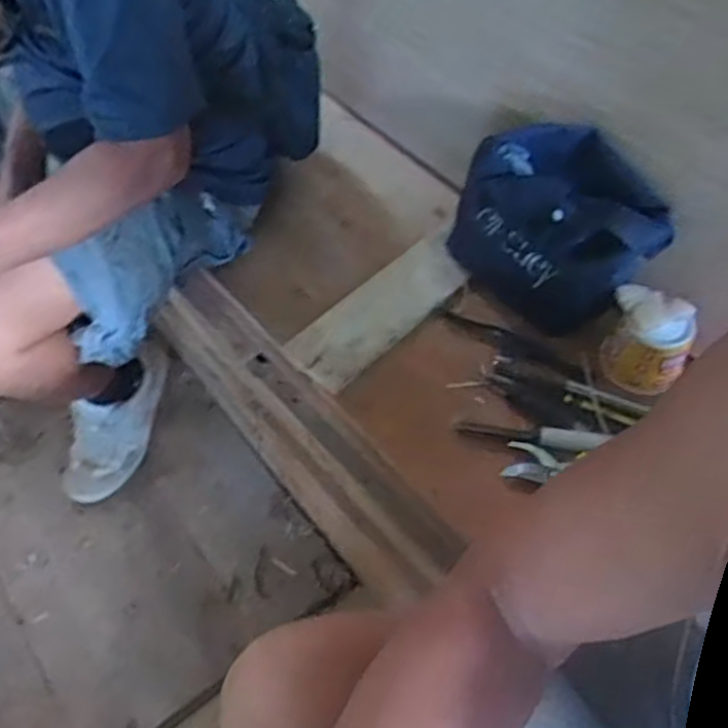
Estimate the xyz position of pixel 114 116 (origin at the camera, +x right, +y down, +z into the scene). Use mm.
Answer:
(-221, -219, 653)

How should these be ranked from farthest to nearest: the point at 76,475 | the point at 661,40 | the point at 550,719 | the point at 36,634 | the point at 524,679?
1. the point at 76,475
2. the point at 36,634
3. the point at 661,40
4. the point at 550,719
5. the point at 524,679

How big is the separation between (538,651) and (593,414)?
42.9 centimetres

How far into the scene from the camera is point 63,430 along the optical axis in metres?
1.148

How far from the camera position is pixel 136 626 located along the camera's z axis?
3.173 feet

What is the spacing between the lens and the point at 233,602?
0.980 metres

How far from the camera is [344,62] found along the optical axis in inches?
42.15

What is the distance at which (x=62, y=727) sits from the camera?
2.939 feet

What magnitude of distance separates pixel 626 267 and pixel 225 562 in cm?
64.3

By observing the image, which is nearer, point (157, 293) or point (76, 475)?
point (157, 293)

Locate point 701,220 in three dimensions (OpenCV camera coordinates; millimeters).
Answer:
(357, -152, 778)

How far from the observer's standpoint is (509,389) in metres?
0.837

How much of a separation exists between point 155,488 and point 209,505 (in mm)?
88

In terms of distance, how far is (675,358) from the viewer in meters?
0.805

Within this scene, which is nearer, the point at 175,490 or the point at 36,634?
the point at 36,634

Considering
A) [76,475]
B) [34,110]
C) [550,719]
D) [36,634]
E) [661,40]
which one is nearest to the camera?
[550,719]

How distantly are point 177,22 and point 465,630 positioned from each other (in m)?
0.587

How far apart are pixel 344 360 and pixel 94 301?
28.0 centimetres

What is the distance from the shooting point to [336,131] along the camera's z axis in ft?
3.657

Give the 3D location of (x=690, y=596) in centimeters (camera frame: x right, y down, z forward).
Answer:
(15.3, 10.9, 34.5)

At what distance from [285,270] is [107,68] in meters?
0.367

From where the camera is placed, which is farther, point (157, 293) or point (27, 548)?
point (27, 548)

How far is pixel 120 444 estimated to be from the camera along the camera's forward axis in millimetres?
1048
